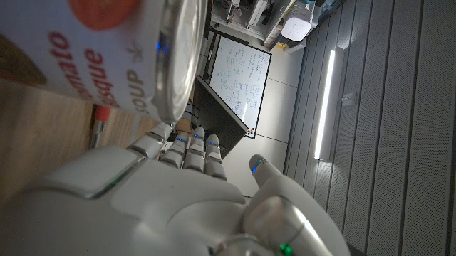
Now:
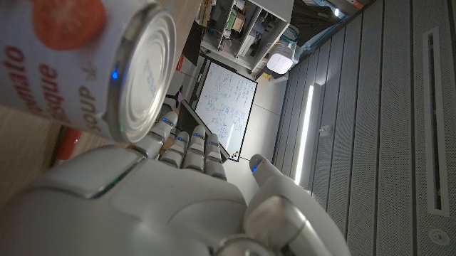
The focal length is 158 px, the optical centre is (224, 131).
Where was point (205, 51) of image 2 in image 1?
[214, 25]
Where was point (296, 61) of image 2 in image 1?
[315, 24]
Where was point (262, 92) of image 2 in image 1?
[277, 63]
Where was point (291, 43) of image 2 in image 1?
[308, 3]
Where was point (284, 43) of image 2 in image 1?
[301, 4]
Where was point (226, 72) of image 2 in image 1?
[237, 45]
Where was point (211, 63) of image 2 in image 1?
[221, 37]
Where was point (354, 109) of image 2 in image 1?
[384, 71]
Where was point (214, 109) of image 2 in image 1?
[227, 86]
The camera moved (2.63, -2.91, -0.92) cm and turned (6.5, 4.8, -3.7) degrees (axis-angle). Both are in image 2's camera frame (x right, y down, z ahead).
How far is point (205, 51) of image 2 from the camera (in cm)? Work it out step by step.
Match in image 1: (214, 25)
Lens distortion: small, but non-square pixels can throw off triangulation
Estimated depth ~ 241.9 cm
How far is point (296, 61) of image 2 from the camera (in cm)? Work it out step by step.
Match in image 1: (315, 24)
Lens distortion: small, but non-square pixels can throw off triangulation
Estimated depth ~ 249.5 cm
